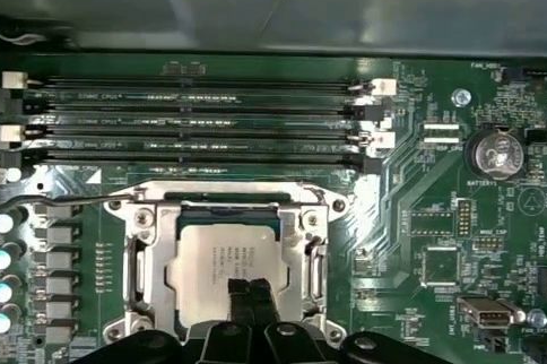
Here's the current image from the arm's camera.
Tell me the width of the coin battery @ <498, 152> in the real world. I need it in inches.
0.9 inches
